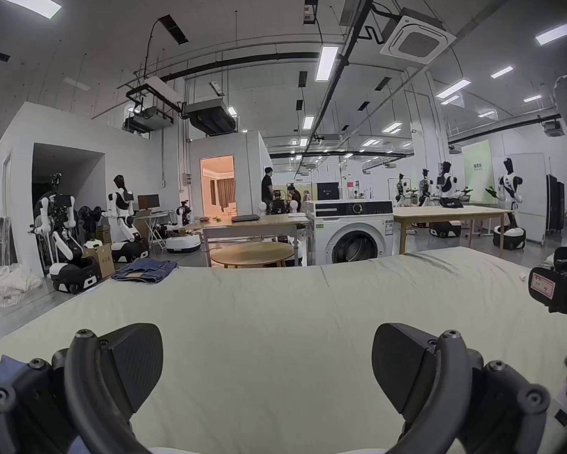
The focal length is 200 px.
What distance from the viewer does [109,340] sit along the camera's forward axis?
0.189 ft

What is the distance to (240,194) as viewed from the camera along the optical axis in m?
6.15

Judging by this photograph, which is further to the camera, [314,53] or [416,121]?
[416,121]

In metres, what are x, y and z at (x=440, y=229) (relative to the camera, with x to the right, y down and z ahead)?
(3.203, 0.039, 3.367)

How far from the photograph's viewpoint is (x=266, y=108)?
790.8cm

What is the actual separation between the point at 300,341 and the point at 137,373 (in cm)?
40.2

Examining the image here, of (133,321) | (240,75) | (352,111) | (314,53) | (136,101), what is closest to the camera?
(133,321)

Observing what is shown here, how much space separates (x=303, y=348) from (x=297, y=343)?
0.02 m

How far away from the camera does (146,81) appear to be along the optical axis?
261.3cm

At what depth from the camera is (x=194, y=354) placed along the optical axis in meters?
0.34

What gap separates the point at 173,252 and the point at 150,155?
3430 mm

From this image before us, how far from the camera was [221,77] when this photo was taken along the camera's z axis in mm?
5312

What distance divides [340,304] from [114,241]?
495.8 cm

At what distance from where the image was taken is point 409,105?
5339mm

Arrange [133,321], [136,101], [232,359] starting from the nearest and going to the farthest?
[232,359]
[133,321]
[136,101]

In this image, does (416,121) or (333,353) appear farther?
(416,121)

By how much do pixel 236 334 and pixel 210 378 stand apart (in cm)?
14.7

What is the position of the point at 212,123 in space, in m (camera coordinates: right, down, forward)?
(-1.916, -2.889, 4.929)

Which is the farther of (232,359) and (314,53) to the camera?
(314,53)

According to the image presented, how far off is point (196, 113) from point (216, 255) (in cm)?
451.9

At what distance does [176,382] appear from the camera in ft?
0.85

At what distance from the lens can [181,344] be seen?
0.37 meters

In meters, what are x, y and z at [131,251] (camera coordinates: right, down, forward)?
(-2.473, 0.401, 2.686)
